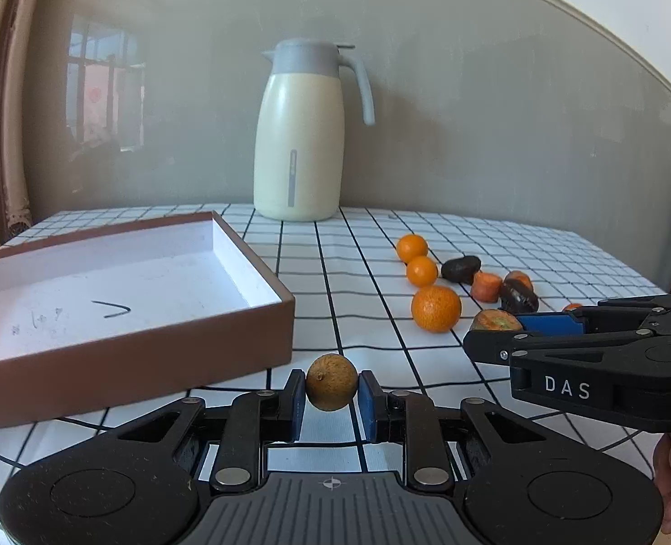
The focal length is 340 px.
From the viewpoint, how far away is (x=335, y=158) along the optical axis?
47.9 centimetres

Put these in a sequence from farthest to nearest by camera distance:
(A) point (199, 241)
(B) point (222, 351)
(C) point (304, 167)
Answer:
1. (C) point (304, 167)
2. (A) point (199, 241)
3. (B) point (222, 351)

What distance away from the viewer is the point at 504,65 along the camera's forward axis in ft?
1.74

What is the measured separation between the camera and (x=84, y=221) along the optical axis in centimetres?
45.7

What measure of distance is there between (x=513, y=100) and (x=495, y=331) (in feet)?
2.03

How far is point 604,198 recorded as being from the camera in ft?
2.16

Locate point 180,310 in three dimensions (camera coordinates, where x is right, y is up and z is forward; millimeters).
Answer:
(-125, -29, 251)

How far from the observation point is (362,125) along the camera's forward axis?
56.4 centimetres

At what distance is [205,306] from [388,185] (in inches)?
17.66

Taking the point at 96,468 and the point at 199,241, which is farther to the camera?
the point at 199,241

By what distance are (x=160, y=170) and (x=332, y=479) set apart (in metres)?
0.63

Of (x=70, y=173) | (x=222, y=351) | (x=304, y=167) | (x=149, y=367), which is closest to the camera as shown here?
(x=149, y=367)

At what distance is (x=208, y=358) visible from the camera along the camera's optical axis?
17.7 cm

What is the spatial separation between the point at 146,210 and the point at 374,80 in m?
0.46

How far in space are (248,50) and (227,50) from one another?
37 mm

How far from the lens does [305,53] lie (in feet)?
1.31

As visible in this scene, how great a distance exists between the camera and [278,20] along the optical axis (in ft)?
1.54

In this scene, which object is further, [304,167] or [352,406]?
[304,167]

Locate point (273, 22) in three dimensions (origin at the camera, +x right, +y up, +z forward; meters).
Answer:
(-0.106, 0.443, 0.472)

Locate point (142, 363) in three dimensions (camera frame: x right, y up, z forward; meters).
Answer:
(-0.103, -0.047, 0.155)

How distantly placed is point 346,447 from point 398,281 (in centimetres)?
20.8

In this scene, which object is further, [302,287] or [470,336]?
[302,287]

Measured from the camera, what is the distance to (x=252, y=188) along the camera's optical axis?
58.9 centimetres
